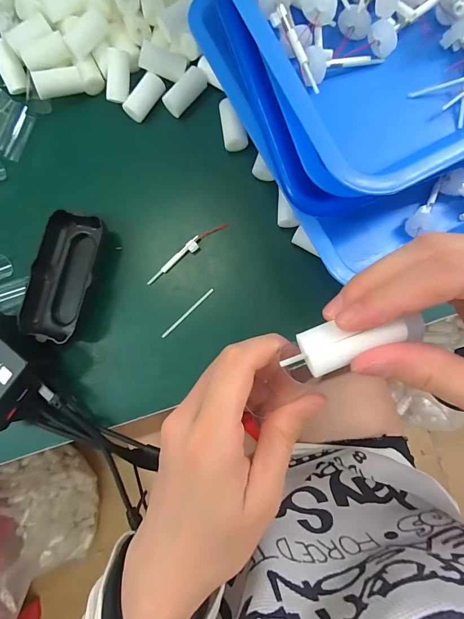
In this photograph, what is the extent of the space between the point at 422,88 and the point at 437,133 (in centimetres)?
3.2

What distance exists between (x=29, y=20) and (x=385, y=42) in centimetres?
30.8

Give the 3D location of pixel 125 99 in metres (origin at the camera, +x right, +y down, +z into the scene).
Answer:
(-0.099, -0.194, 0.308)

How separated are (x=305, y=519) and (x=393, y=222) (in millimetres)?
263

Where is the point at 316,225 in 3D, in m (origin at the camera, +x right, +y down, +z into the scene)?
(0.060, -0.059, 0.236)

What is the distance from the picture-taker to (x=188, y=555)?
0.480 feet

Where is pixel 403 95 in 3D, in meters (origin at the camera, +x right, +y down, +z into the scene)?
(0.118, -0.147, 0.229)

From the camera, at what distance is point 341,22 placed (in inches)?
8.76

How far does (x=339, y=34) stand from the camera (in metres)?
0.227

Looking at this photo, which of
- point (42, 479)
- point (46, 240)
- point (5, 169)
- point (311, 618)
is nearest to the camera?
point (311, 618)

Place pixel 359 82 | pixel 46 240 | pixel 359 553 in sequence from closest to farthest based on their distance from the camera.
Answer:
1. pixel 359 82
2. pixel 359 553
3. pixel 46 240

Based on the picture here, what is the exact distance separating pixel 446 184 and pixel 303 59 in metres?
0.146

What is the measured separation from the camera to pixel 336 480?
332mm

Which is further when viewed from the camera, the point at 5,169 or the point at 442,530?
the point at 5,169

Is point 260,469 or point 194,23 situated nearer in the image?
point 260,469

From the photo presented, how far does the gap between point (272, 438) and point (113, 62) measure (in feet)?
1.097

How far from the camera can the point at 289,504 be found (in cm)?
30.5

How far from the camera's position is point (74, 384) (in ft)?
0.974

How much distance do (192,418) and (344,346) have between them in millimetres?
74

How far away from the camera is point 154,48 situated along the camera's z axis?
29.7 centimetres

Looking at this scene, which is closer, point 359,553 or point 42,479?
point 359,553

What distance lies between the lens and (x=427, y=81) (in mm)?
227

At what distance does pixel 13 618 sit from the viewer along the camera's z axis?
1.862 ft
